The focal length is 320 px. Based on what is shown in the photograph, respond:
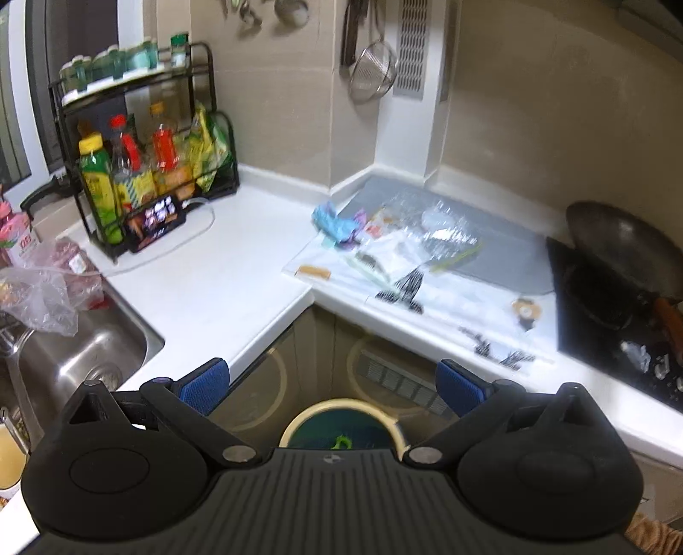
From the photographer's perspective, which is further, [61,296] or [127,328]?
[127,328]

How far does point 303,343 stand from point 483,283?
0.36m

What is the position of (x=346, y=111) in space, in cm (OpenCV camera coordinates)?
(2.5, -40.6, 63.6)

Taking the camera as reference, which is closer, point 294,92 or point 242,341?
point 242,341

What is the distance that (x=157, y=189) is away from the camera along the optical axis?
0.63 meters

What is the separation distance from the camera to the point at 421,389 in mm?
601

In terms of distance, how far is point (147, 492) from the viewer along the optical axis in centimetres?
4.3

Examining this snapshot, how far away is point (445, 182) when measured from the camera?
2.924ft

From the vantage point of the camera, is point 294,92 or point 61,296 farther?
point 294,92

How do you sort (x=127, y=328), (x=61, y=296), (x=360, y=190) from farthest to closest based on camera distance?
(x=360, y=190) > (x=127, y=328) > (x=61, y=296)

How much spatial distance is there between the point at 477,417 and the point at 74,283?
709mm

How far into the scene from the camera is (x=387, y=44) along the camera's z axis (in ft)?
1.89

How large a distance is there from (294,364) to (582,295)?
2.004 feet

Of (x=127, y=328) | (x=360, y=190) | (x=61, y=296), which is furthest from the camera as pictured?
(x=360, y=190)

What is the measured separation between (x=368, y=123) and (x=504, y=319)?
0.56 meters

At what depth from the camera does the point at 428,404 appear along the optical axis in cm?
60.9

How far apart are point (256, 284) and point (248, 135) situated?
1.576 ft

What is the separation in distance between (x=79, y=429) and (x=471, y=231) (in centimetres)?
73.9

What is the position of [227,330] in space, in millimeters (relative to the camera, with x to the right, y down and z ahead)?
(-164, 57, 463)

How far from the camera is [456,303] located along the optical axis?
507mm

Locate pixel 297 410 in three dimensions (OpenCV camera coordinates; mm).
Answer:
(-90, 276, 713)

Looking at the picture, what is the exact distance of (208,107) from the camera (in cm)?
74.5

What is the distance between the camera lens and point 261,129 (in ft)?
2.40
